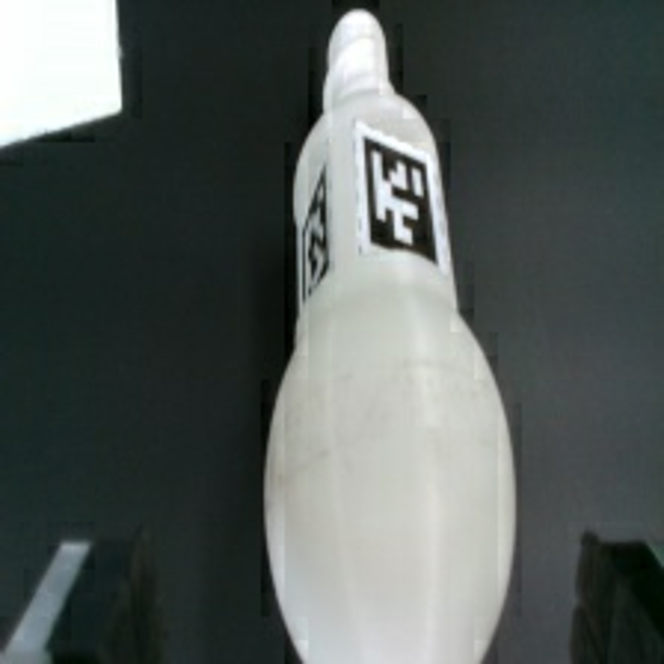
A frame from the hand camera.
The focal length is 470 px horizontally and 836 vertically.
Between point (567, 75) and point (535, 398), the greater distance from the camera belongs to point (567, 75).
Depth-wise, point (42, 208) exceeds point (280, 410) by 54mm.
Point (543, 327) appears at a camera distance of 164mm.
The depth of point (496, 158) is 178mm.
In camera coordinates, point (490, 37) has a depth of 192mm.
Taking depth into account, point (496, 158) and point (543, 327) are 41mm apart.
